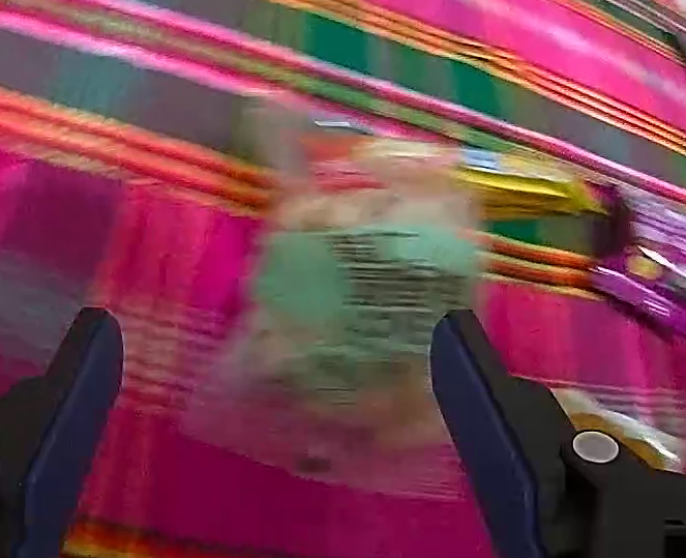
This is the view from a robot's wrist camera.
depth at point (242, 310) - 186 millimeters
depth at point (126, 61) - 220 millimeters
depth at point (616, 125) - 353 millimeters
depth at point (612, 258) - 249 millimeters
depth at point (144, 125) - 206 millimeters
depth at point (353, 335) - 157 millimeters
